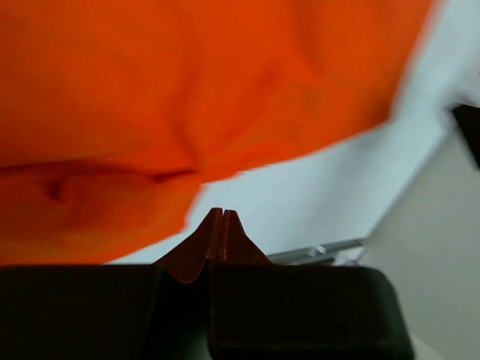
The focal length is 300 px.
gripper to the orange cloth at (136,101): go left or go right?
Left for the orange cloth.
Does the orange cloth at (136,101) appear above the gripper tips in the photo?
Yes.
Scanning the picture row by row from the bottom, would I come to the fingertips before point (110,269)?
No.
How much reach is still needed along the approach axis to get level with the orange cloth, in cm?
The orange cloth is 7.8 cm ahead.
